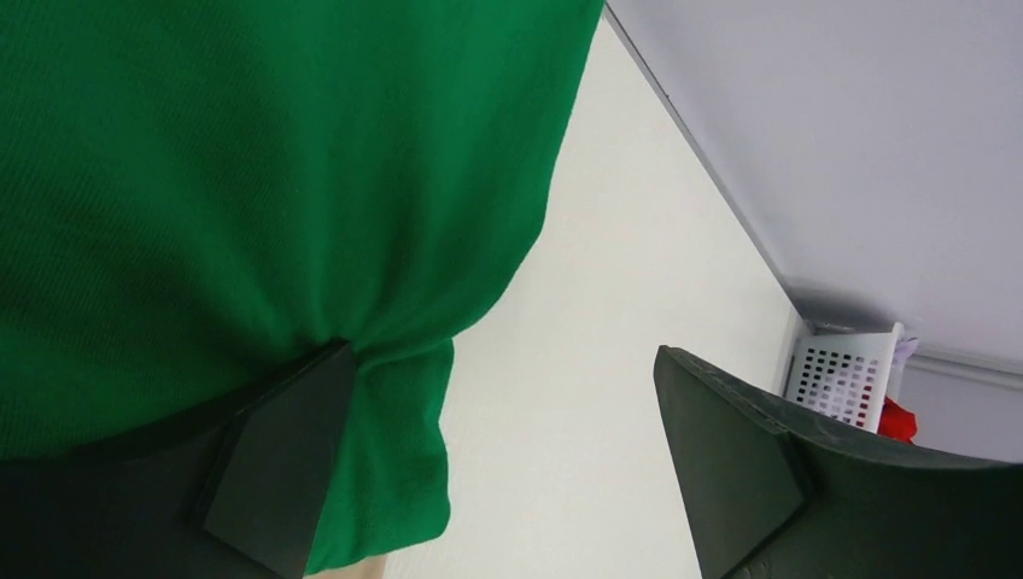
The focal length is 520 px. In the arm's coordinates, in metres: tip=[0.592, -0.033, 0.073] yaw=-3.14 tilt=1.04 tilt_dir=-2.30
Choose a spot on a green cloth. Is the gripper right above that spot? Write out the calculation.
Green cloth: pixel (279, 157)
Spot straight below the gripper: (435, 337)
Offset right in the image ≈ -0.053 m
Offset up in the image ≈ 0.052 m
Image right, in the arm's axes = (cos(yaw), sin(yaw)) = (cos(-3.14), sin(-3.14)) = (-1.000, -0.002)
Image up, in the arm's axes = (-sin(yaw), cos(yaw)) = (0.002, -1.000)
Move = offset right × image right + offset up × image up = -0.053 × (-1.000, -0.002) + 0.052 × (0.002, -1.000) = (0.053, -0.052) m
Target = tip + move = (0.592, -0.033) + (0.053, -0.052) = (0.645, -0.085) m
Length of the move = √(0.053² + (-0.052)²) = 0.074 m
Lined up (within 0.02 m)? 0.074 ≥ 0.02, so no
